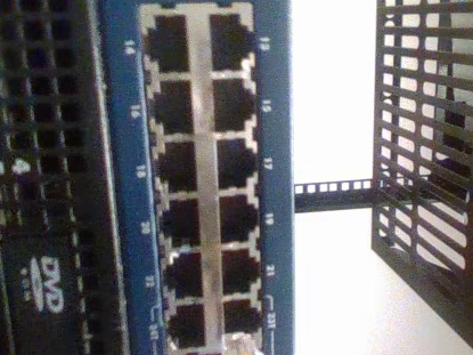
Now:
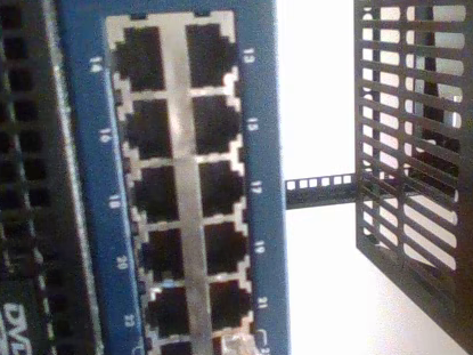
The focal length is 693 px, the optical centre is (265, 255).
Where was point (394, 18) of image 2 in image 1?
[415, 25]
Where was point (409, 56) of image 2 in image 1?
[428, 62]
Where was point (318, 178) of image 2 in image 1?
[338, 183]
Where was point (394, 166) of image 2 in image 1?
[411, 168]
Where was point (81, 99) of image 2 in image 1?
[116, 78]
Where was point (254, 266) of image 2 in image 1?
[264, 236]
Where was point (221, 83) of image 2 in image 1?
[239, 68]
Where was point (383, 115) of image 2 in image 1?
[402, 119]
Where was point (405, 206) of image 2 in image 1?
[419, 207]
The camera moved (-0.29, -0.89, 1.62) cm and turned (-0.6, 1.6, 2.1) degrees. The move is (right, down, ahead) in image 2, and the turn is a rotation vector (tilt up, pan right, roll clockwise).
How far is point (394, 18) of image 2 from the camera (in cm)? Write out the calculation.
In image 1: (415, 25)
Lens distortion: small
Corrected for the turn = (415, 25) rotated by (0.6, -1.6, -2.1) degrees = (387, 13)
Shift in x = 387 − 394 = -7 px, too small to triangulate
Estimated depth ≈ 49.0 cm
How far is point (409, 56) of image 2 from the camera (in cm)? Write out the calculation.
In image 1: (428, 62)
Lens distortion: small
Corrected for the turn = (428, 62) rotated by (0.6, -1.6, -2.1) degrees = (401, 50)
Shift in x = 401 − 409 = -8 px, too small to triangulate
Estimated depth ≈ 47.1 cm
